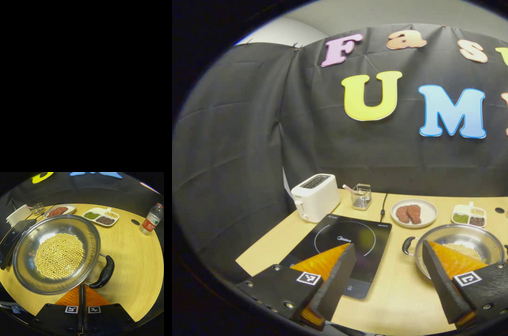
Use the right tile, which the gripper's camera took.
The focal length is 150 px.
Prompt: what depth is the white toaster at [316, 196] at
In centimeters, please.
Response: I'd estimate 63.4 cm.

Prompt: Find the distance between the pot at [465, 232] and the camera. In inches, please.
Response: Roughly 13.0 in from the viewpoint.

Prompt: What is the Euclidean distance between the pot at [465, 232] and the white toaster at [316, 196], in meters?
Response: 0.614 m

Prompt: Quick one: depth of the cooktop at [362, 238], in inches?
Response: 17.5 in.

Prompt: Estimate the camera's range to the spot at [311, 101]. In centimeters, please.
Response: The camera is 93.2 cm from the spot at [311, 101].

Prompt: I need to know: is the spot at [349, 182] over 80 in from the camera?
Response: No

